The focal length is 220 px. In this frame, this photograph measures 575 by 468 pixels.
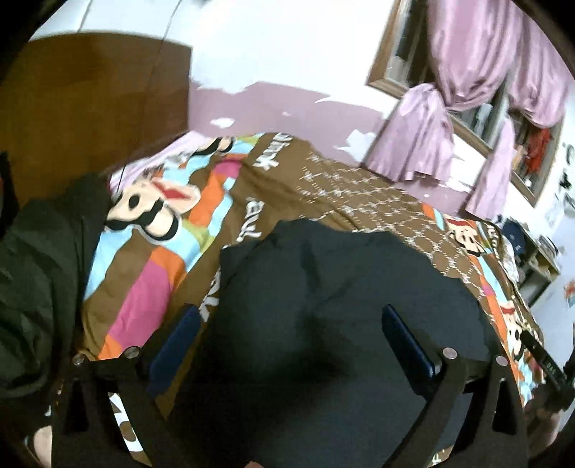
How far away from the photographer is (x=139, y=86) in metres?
0.497

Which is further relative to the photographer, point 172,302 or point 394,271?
point 172,302

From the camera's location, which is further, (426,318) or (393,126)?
(393,126)

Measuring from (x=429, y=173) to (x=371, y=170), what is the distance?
0.331 m

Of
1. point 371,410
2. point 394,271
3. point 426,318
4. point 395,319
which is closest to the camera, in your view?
point 395,319

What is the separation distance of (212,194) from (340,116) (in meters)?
0.777

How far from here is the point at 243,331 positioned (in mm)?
156

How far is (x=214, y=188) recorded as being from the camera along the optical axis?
577mm

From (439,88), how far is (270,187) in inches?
42.12

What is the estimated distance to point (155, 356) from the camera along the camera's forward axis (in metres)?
0.063

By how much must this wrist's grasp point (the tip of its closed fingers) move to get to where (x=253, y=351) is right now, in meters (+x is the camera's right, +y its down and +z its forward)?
(-0.026, 0.045, 0.015)

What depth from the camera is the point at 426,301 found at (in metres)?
0.206

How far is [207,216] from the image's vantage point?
0.496 metres

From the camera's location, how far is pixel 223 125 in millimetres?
1018

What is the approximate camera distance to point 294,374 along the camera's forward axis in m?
0.139

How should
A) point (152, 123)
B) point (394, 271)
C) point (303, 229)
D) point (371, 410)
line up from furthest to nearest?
1. point (152, 123)
2. point (303, 229)
3. point (394, 271)
4. point (371, 410)

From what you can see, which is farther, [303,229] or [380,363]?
[303,229]

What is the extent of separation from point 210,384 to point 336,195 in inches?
26.29

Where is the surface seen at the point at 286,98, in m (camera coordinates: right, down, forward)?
(-0.009, -0.704, 0.913)

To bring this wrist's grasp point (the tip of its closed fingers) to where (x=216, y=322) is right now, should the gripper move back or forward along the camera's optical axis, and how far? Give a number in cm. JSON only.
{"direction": "forward", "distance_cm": 3.4}

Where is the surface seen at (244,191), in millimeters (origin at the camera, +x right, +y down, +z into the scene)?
(-125, -145, 603)

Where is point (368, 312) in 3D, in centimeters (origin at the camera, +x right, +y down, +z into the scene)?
(7.3, 6.4, 18.5)

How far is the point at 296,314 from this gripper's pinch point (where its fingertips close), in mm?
52

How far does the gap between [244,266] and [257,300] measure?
0.048 meters

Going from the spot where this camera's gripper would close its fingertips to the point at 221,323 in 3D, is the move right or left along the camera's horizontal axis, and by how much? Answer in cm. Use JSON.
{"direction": "left", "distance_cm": 5.4}

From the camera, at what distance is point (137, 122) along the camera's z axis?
0.577 meters

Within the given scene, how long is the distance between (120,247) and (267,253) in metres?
0.306
